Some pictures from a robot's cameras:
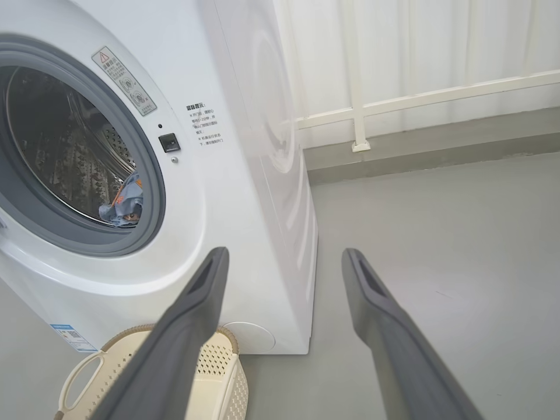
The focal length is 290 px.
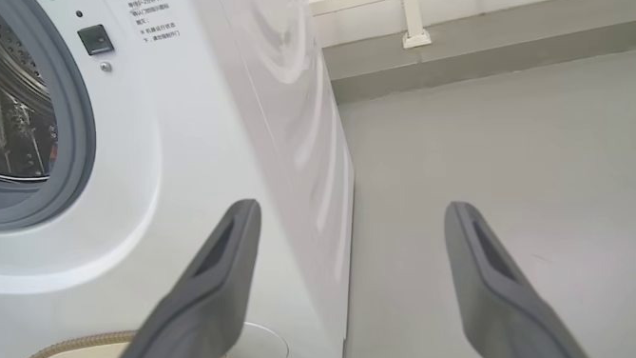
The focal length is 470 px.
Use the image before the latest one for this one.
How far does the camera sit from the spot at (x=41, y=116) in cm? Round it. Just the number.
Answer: 60
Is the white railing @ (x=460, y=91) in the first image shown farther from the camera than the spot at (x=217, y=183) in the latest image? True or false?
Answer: true
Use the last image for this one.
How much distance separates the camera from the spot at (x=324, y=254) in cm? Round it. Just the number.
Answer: 58
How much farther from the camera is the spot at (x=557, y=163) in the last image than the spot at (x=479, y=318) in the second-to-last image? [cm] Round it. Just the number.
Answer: 27
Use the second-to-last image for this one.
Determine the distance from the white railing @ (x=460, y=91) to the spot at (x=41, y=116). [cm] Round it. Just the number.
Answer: 133
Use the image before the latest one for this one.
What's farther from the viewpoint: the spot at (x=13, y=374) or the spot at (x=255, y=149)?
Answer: spot at (x=13, y=374)
